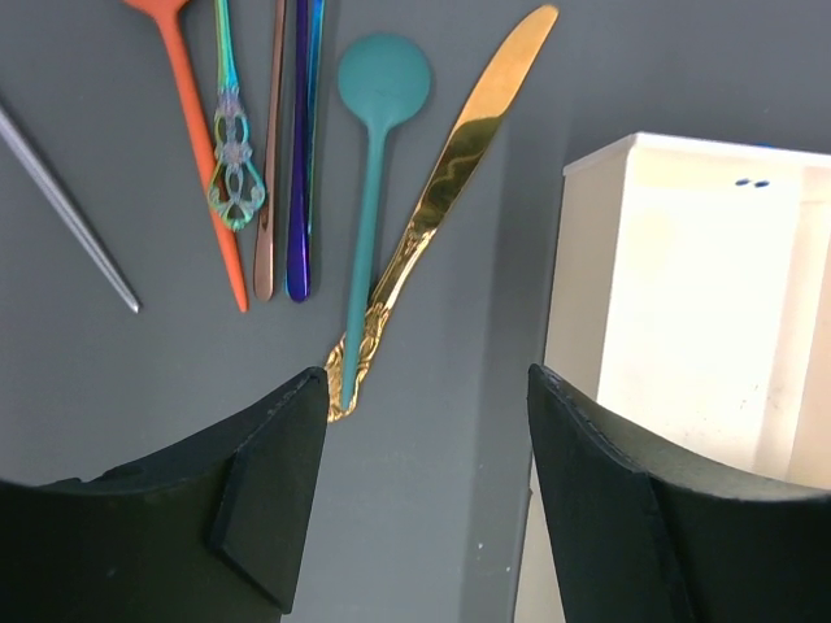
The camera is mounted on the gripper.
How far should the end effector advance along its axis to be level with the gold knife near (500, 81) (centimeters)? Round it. I'd say 16 centimeters.
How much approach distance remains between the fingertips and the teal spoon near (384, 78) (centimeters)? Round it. Approximately 14 centimeters.
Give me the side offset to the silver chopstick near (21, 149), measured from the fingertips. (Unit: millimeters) From here, 181 millimeters to the left.
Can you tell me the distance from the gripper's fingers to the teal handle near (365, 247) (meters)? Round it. Roughly 0.10 meters.
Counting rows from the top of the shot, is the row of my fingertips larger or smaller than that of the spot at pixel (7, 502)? The row number is smaller for the fingertips.
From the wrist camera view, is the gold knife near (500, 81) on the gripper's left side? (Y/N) N.
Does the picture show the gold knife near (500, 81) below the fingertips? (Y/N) N.
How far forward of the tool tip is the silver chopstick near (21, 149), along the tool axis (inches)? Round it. The silver chopstick near (21, 149): 5 inches.
